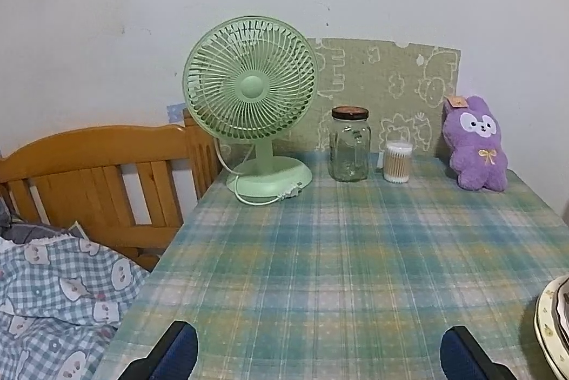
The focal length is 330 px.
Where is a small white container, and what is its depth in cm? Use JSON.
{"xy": [399, 152], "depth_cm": 61.9}
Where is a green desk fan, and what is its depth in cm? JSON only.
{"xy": [252, 71], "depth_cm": 44.1}
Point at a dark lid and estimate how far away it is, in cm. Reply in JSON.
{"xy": [341, 113], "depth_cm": 58.9}
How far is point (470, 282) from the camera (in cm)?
39.6
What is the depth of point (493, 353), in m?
0.298
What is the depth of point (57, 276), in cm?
65.9
